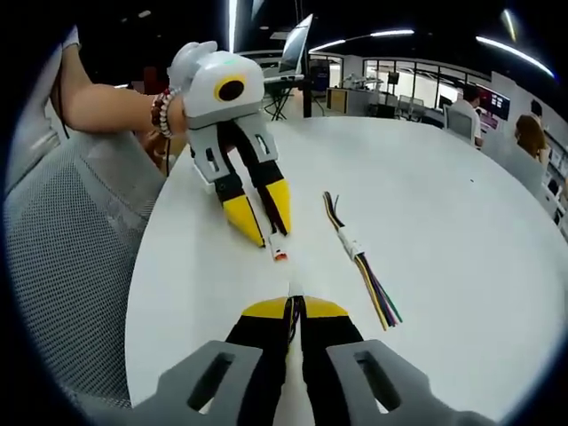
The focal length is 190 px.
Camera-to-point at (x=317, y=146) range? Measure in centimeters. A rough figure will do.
about 36 cm
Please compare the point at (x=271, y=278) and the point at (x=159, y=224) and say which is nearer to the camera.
the point at (x=271, y=278)
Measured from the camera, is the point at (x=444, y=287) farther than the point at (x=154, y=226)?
no
